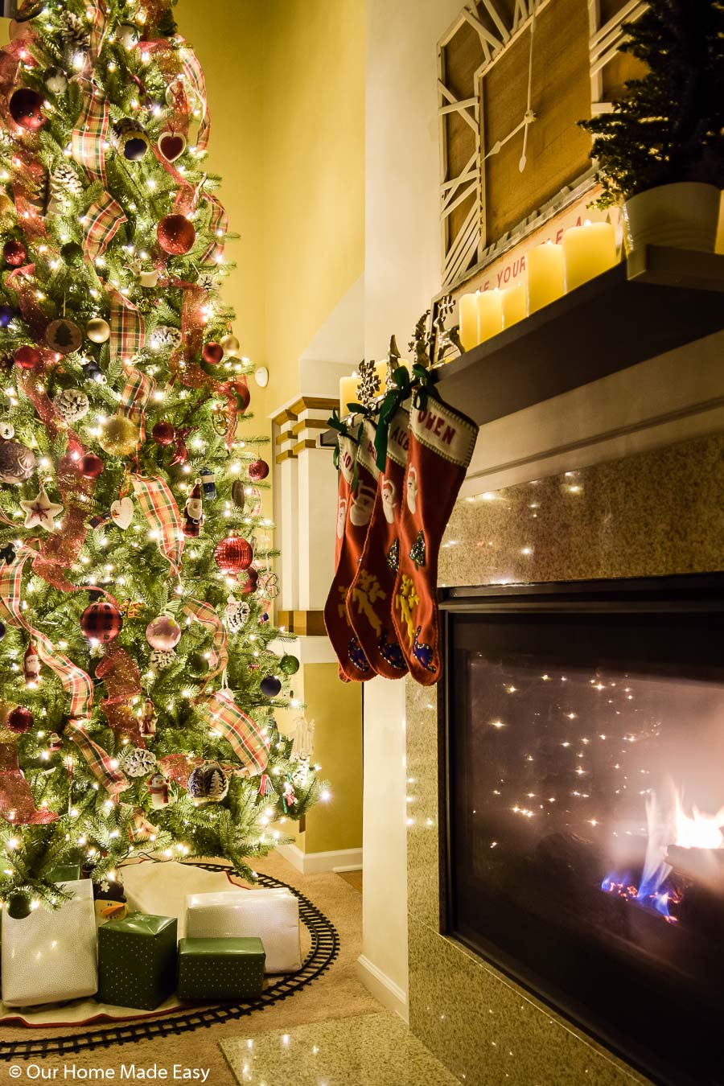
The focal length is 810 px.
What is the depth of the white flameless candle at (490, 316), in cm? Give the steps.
Opposite edges: (488, 290), (490, 338)
True size ≈ 9.8 cm
Apparent size = √((490 − 488)² + (338 − 290)²) = 48 px
Distance = focal length × true size / apparent size = 810 × 9.8 / 48 = 165.4 cm
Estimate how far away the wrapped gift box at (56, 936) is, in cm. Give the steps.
Opposite edges: (66, 882), (66, 1002)
True size ≈ 34.8 cm
Apparent size = 1002 − 882 = 120 px
Distance = focal length × true size / apparent size = 810 × 34.8 / 120 = 234.9 cm
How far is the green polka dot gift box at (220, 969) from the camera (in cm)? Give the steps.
Opposite edges: (176, 971), (265, 970)
True size ≈ 26.3 cm
Apparent size = √((265 − 176)² + (971 − 970)²) = 89 px
Distance = focal length × true size / apparent size = 810 × 26.3 / 89 = 239.4 cm
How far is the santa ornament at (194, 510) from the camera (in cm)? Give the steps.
Opposite edges: (196, 482), (194, 537)
True size ≈ 16.7 cm
Apparent size = √((196 − 194)² + (537 − 482)²) = 55 px
Distance = focal length × true size / apparent size = 810 × 16.7 / 55 = 245.9 cm
